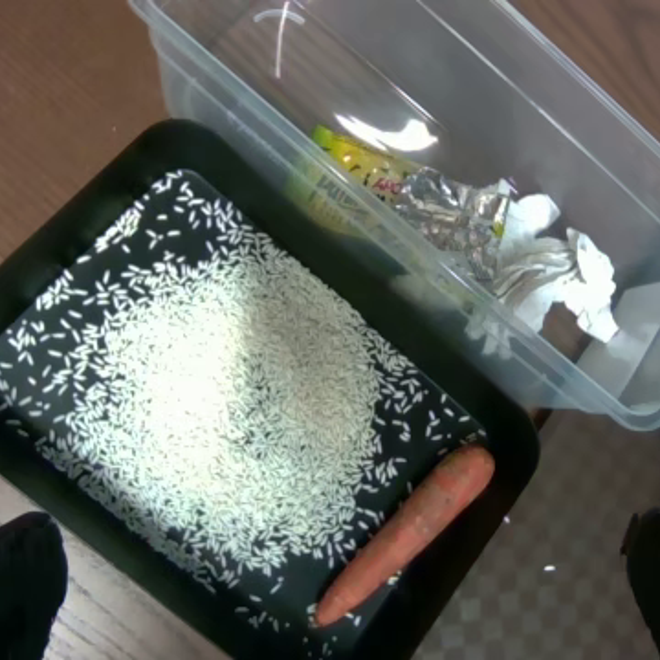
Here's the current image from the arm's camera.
nearest to the jaws — the black tray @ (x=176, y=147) or the carrot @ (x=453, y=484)? Answer: the carrot
